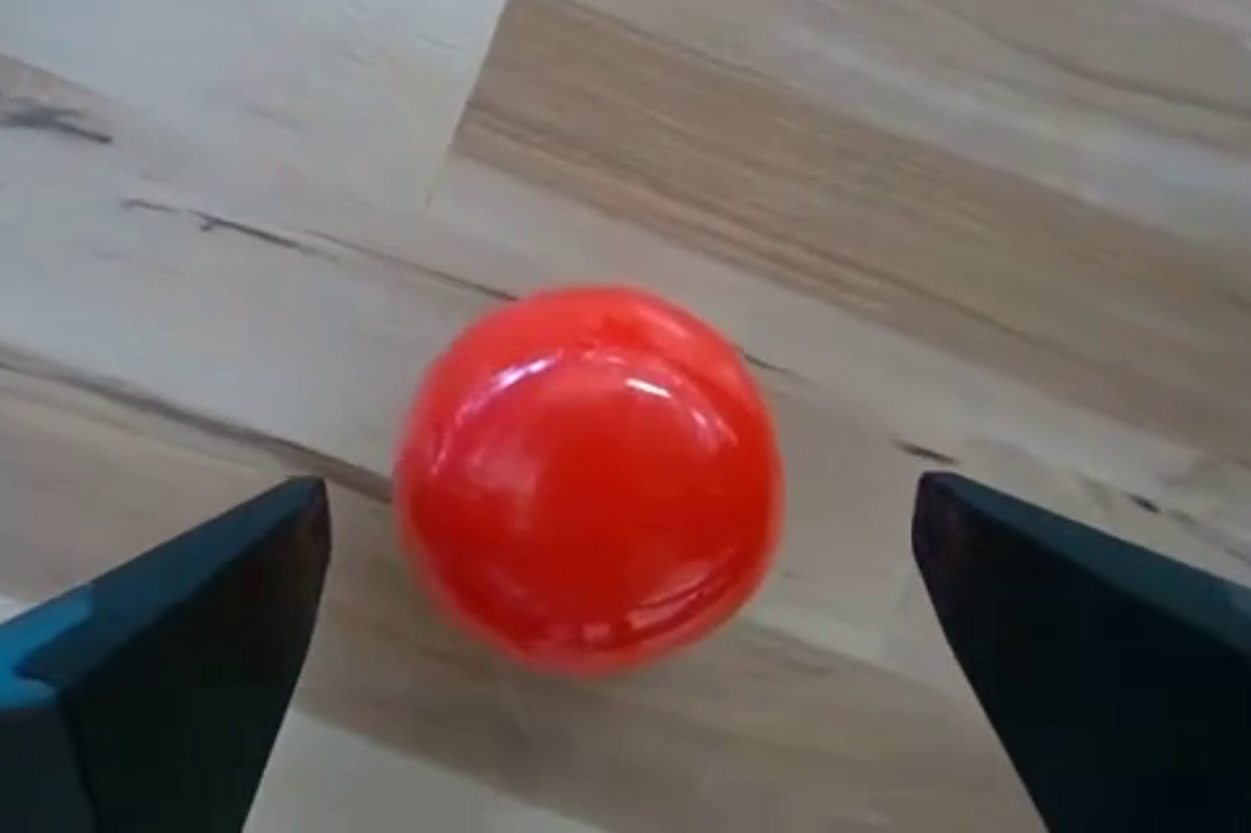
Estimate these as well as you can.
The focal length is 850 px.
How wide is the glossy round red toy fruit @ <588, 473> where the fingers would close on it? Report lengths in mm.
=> Approx. 56 millimeters
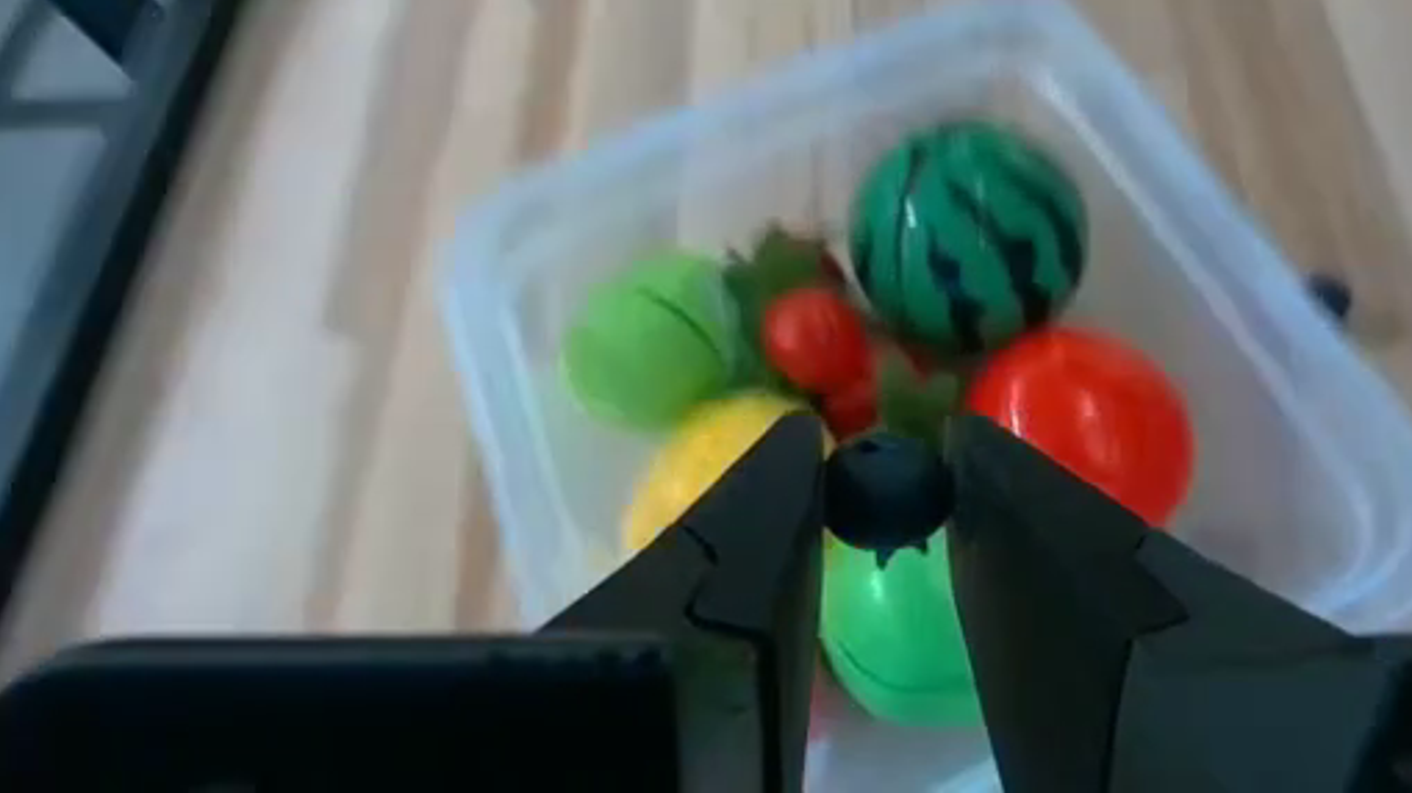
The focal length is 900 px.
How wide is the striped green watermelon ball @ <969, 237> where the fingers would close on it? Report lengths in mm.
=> Approx. 58 millimeters
